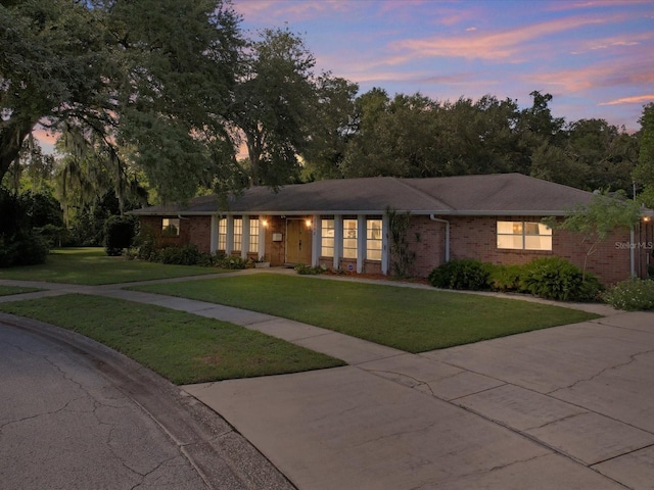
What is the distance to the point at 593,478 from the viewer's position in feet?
12.2

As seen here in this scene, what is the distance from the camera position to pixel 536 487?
11.8ft

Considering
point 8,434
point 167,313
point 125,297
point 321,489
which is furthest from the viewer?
point 125,297

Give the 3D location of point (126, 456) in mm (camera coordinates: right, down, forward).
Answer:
(-1705, 1801, 4105)

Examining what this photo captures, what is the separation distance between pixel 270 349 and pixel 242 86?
41.6ft

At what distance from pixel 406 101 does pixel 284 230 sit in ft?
65.4

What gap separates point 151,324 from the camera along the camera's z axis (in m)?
9.20

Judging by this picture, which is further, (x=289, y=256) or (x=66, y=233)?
(x=66, y=233)

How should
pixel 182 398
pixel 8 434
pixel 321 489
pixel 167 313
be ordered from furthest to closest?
pixel 167 313
pixel 182 398
pixel 8 434
pixel 321 489

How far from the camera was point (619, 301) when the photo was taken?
1165cm

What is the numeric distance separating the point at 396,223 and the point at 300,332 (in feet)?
30.9

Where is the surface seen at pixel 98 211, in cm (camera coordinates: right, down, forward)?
(-1826, -266, 3866)

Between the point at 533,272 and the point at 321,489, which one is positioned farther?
the point at 533,272

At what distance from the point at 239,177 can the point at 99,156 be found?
11822mm

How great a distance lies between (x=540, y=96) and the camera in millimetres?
41156

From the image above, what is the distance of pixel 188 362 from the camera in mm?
6688

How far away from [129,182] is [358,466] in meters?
27.0

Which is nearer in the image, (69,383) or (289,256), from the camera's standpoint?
(69,383)

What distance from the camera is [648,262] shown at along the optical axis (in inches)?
679

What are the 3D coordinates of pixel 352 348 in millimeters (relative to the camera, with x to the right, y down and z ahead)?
(396, 1640, 7645)

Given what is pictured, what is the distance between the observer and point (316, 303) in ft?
38.4

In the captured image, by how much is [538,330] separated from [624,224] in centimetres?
539

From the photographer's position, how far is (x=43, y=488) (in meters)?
3.57
